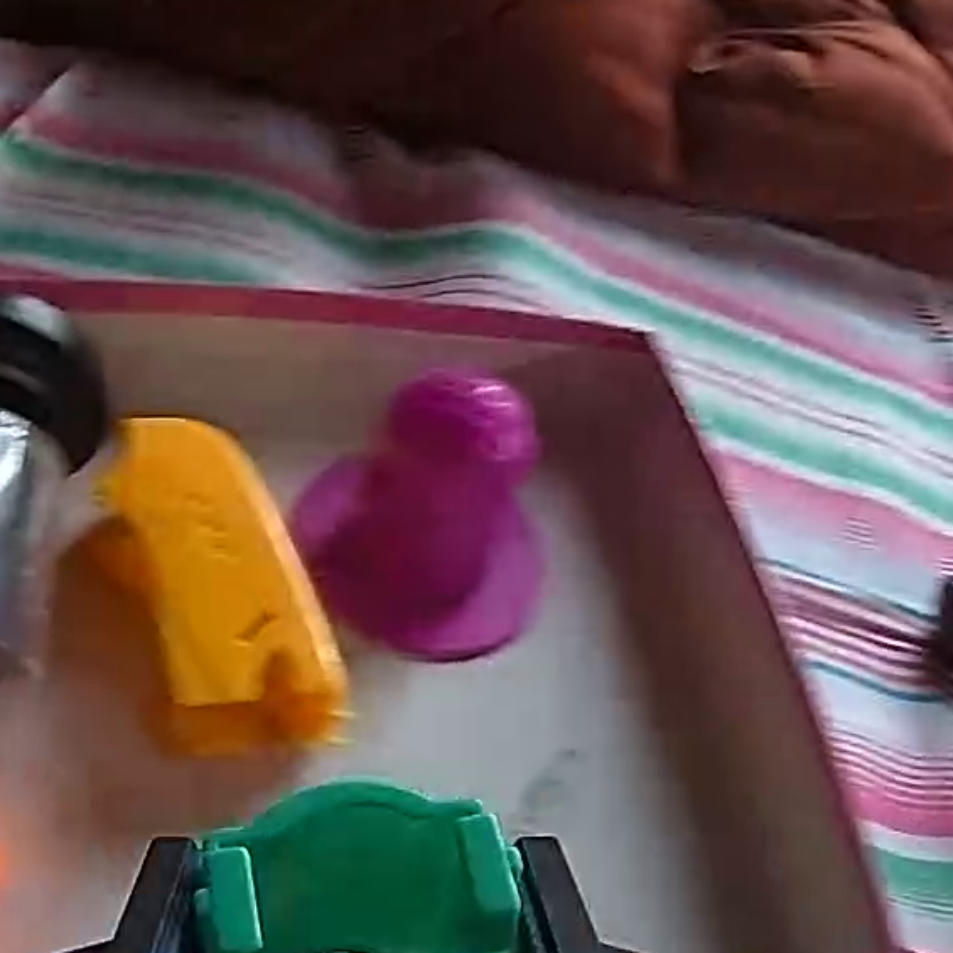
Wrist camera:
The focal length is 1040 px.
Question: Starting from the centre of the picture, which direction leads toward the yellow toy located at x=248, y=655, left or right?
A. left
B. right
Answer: A

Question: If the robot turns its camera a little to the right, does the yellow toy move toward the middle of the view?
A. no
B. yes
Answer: A

